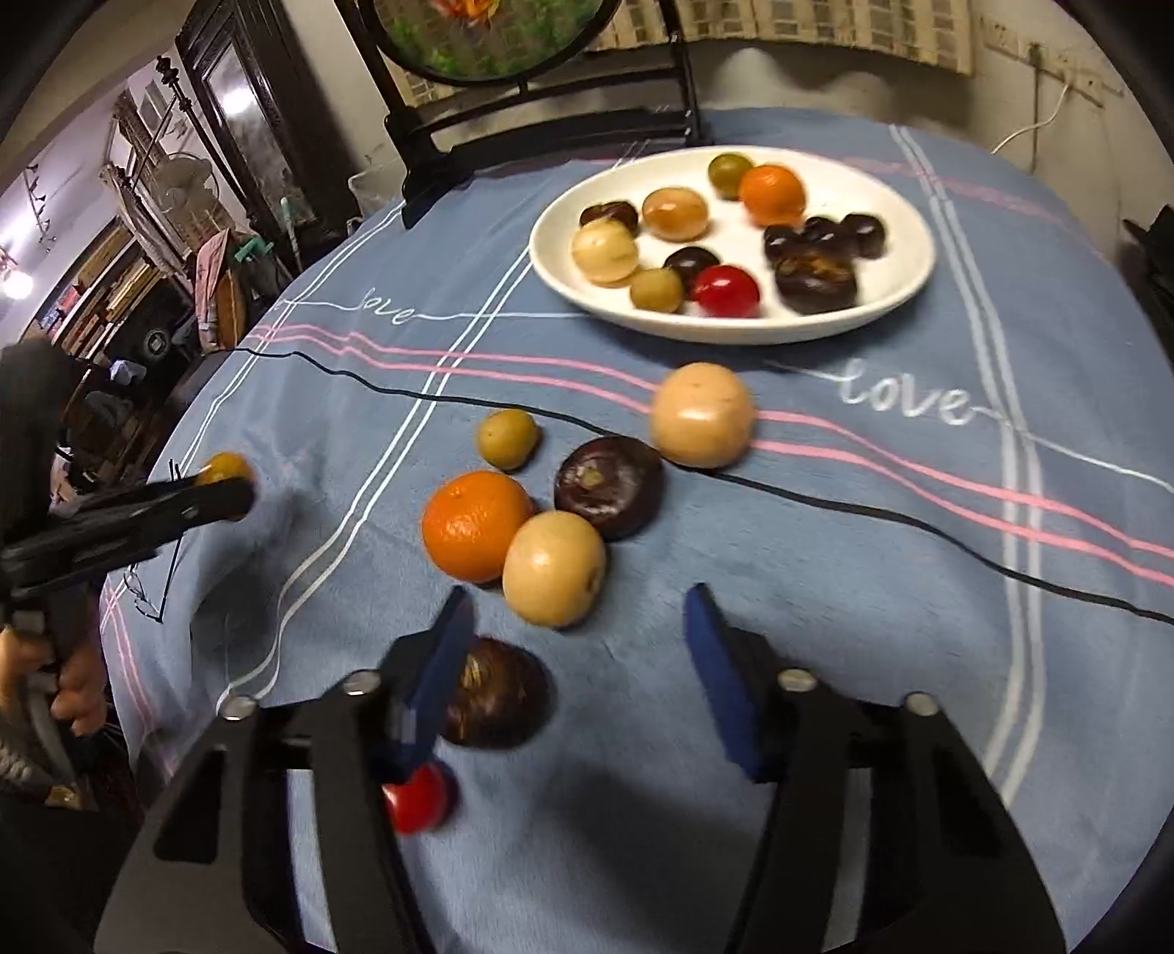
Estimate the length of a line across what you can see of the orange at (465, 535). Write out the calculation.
Physical size: about 4.3 cm
Endpoints: (445, 573), (500, 473)
Size in pixels = sqrt((500 - 445)^2 + (573 - 473)^2) = 114 px
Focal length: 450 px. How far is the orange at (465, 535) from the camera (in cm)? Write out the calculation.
Distance = focal length * physical size / size in pixels = 450 * 4.3 / 114 = 17.0 cm
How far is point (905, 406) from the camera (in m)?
0.160
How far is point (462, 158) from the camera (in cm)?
44.1
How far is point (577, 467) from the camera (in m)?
0.174
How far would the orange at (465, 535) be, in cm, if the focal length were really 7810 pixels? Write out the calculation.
Distance = focal length * physical size / size in pixels = 7810 * 4.3 / 114 = 294.6 cm
